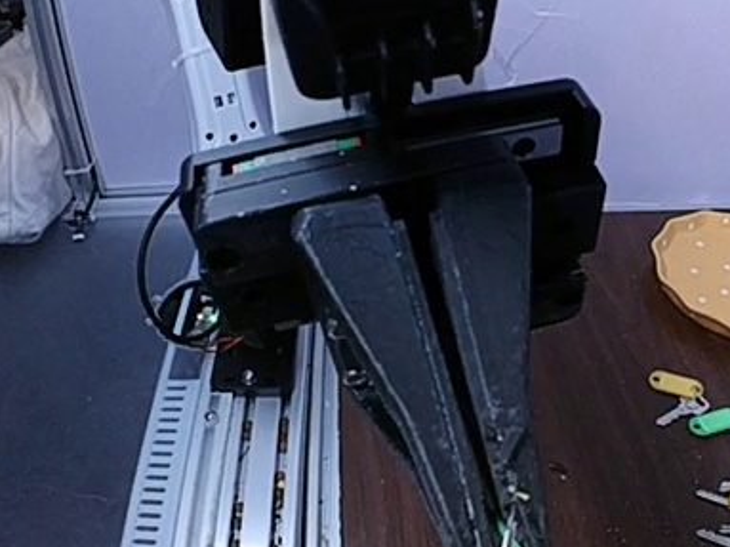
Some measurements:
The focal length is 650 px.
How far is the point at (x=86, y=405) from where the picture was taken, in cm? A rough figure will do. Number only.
52
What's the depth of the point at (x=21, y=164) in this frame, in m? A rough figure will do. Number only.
0.64
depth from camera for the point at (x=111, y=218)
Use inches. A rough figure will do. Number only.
29
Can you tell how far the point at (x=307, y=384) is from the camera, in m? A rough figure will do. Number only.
0.54
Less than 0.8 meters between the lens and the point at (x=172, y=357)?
yes
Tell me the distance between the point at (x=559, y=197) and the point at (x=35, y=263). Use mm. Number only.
661
